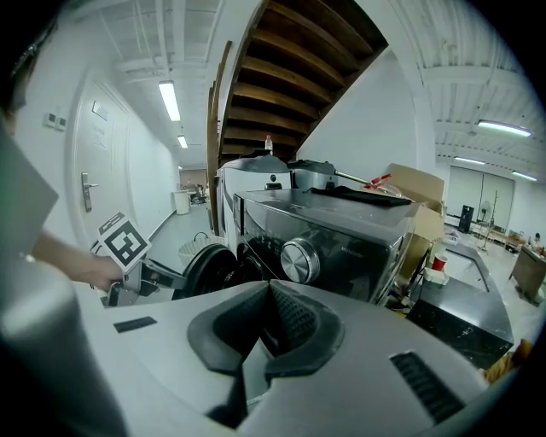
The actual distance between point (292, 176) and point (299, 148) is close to 876 millimetres.
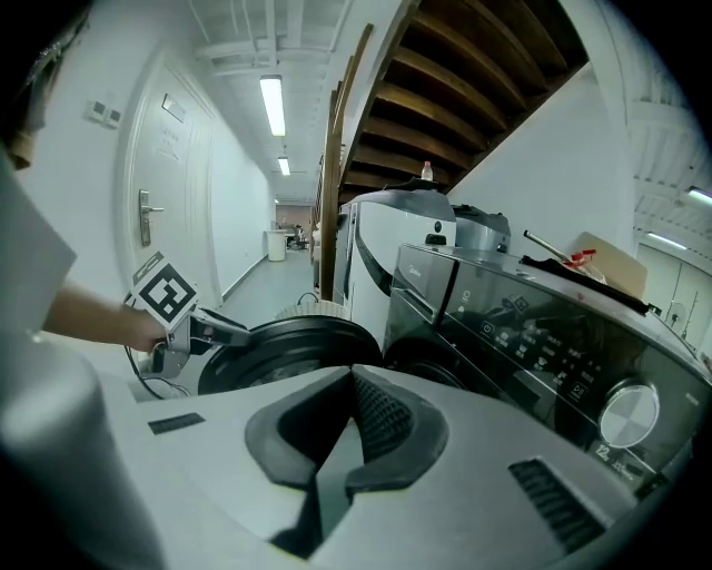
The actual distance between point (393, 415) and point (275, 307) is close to 1910 millimetres.
